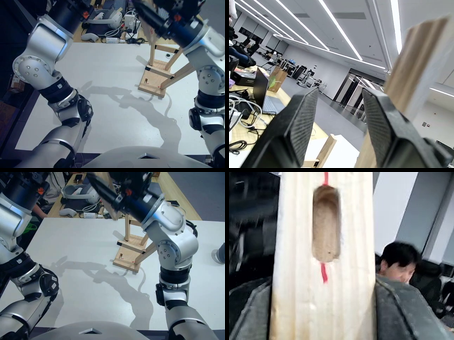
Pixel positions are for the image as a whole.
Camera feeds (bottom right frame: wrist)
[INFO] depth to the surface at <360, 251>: 8.6 cm
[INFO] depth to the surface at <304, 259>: 8.0 cm
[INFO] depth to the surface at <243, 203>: 12.6 cm
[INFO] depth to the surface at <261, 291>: 7.2 cm
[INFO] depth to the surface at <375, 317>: 8.0 cm
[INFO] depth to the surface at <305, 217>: 8.4 cm
